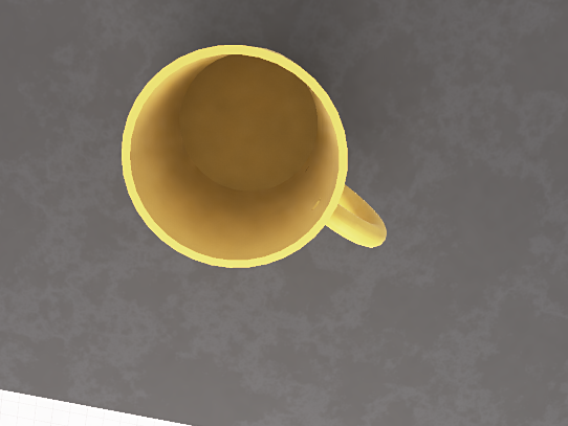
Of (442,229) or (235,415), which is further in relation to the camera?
(235,415)

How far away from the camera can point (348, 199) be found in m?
0.274

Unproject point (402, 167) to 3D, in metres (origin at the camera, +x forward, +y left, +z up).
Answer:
(0.308, -0.066, 0.025)

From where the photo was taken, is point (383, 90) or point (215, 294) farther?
point (215, 294)

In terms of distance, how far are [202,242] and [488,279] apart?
19.2cm

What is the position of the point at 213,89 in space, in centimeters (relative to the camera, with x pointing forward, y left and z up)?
(29.0, 3.7, 6.5)

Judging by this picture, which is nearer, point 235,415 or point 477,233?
point 477,233

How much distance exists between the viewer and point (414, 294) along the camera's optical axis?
330 millimetres

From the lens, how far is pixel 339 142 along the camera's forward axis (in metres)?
0.193

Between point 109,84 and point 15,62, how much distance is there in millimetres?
50

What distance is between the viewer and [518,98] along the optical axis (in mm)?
298

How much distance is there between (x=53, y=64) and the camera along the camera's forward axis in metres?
0.289

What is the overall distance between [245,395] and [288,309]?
66 millimetres

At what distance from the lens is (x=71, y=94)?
0.963 feet

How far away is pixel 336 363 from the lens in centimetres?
34.3

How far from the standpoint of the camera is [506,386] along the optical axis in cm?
34.9

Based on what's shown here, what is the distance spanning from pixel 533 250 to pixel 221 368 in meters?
0.201
